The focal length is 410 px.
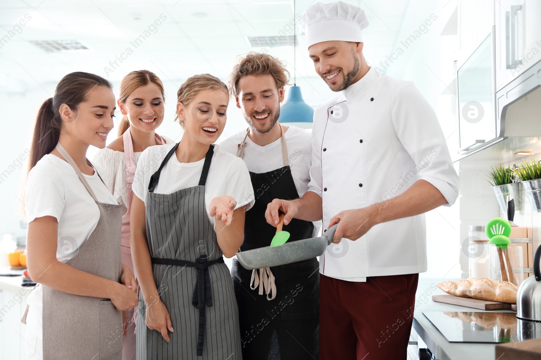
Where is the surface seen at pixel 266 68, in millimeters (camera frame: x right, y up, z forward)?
(-15, 424, 1552)

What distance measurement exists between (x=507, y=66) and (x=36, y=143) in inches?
57.4

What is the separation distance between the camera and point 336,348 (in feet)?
4.07

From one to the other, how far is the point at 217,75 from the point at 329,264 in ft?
16.7

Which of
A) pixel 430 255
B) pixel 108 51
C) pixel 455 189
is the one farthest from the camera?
pixel 108 51

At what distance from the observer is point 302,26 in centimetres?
143

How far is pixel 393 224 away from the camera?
1.19m

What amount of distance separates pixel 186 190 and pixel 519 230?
146 centimetres

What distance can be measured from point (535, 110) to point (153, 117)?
1.41 m

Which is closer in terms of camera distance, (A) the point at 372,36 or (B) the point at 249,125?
(B) the point at 249,125

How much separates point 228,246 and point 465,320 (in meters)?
0.75

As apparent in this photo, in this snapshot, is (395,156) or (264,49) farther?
(264,49)

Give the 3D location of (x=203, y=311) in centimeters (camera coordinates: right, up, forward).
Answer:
(-20, -38, 119)

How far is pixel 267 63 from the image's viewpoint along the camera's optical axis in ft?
5.14

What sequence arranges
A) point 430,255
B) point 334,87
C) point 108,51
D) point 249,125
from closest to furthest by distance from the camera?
point 334,87 → point 249,125 → point 430,255 → point 108,51

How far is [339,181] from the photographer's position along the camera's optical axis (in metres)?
1.28

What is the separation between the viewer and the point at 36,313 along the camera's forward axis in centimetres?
107

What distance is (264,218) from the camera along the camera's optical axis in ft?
4.92

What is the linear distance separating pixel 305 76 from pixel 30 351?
17.8ft

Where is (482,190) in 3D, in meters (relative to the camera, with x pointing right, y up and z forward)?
(1.29, -0.06, 2.48)

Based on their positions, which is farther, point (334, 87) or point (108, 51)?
point (108, 51)

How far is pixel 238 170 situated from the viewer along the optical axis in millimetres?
1290

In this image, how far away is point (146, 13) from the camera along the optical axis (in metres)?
3.92
